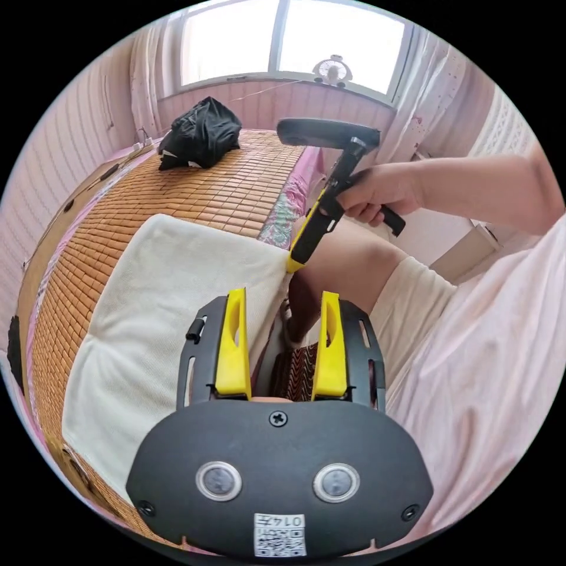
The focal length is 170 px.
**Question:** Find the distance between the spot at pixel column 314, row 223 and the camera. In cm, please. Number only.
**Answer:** 17.4

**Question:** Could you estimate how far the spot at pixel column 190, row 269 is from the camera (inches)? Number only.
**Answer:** 8.5

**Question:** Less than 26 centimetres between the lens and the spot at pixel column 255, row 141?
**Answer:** No.

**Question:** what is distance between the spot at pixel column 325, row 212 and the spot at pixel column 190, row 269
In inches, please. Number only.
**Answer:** 7.7

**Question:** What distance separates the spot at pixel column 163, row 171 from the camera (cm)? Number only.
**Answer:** 43.4

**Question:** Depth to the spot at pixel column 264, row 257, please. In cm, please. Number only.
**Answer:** 22.5

